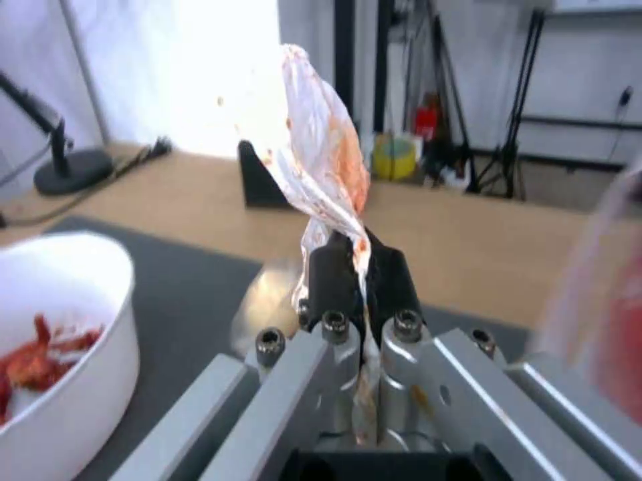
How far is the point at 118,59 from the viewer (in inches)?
30.87

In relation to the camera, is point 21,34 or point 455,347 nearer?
point 455,347

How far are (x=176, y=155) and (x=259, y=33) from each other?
31.5 cm

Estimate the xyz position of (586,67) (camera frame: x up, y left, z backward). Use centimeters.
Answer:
(90.8, -184.4, -225.8)

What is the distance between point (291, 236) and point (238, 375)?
1.525ft

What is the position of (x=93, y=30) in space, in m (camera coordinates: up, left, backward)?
(0.377, 0.545, -0.774)

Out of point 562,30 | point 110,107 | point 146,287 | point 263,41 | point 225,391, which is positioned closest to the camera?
point 225,391

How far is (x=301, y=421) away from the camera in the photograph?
0.235ft

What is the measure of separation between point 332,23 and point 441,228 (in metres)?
0.517

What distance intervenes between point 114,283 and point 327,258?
0.333 m

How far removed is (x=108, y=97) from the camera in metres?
0.845

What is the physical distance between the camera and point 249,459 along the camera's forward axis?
0.058 m

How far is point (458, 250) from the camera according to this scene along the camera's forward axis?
503 millimetres

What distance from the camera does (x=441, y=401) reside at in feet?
0.267

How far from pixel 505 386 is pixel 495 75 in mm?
2950

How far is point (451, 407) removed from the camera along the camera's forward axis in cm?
7.8

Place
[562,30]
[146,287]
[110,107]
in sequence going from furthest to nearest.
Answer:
[562,30] > [110,107] > [146,287]

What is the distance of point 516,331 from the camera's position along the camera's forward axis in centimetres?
39.0

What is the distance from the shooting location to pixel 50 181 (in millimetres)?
667

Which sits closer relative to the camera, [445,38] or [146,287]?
[146,287]

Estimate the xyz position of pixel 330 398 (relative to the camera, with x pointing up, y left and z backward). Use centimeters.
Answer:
(-3.2, -0.2, -8.8)

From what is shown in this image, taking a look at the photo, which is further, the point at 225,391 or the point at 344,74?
the point at 344,74

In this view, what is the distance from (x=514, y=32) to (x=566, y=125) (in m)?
0.676
